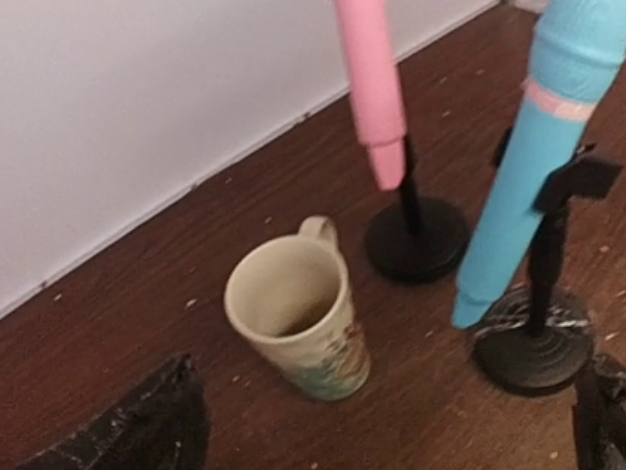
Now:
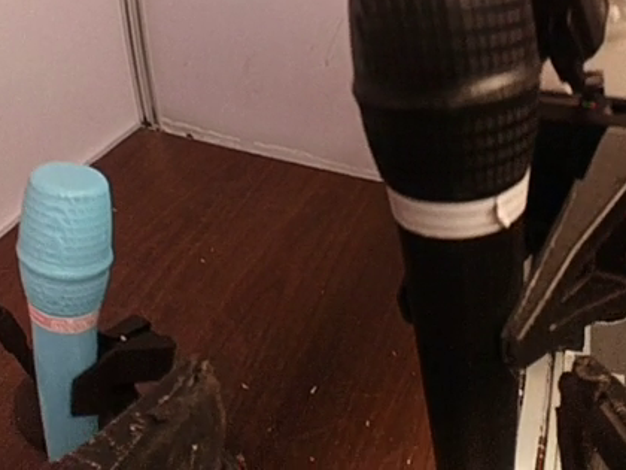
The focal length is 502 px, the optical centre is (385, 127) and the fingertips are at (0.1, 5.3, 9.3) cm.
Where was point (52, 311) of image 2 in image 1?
[566, 94]
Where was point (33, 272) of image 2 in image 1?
[560, 52]
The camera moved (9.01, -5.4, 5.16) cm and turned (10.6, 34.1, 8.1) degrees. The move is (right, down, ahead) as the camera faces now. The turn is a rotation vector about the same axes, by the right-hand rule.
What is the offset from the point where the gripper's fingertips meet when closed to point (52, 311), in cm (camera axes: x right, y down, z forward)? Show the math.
Match in image 1: (566, 94)
Lens distortion: too large to triangulate
Depth ~ 17.5 cm
Right of the camera ~ -14.4 cm
Down from the camera ~ 8.0 cm
Offset = (right, down, depth) - fingertips = (-14.4, 8.0, 17.5) - (0.1, 5.3, 9.3) = (-14.5, 2.7, 8.2) cm
Between the fingers? no
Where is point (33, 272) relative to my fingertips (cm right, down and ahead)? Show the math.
Match in image 1: (560, 52)
Lens distortion: too large to triangulate
Depth ~ 16.9 cm
Right of the camera ~ -14.7 cm
Down from the camera ~ 6.1 cm
Offset = (right, down, depth) - fingertips = (-14.7, 6.1, 16.9) - (0.1, 5.3, 9.3) = (-14.8, 0.8, 7.6) cm
Between the fingers? no
